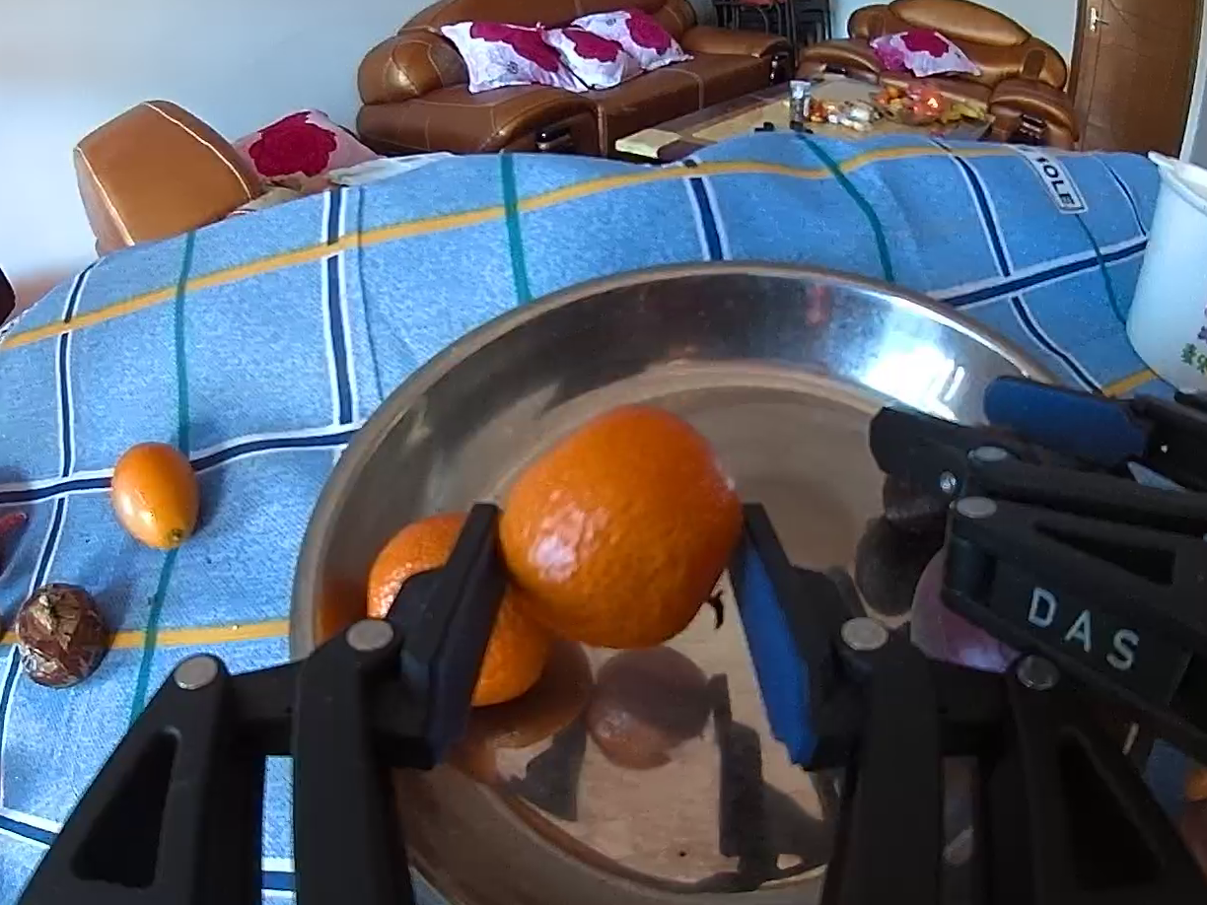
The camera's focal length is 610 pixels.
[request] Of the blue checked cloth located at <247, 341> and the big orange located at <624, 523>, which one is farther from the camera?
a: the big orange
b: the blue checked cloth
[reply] b
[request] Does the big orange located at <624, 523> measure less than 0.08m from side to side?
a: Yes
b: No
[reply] a
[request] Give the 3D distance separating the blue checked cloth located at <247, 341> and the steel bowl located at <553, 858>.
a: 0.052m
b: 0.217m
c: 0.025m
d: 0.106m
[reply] b
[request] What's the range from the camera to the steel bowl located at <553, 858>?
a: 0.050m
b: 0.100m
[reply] b
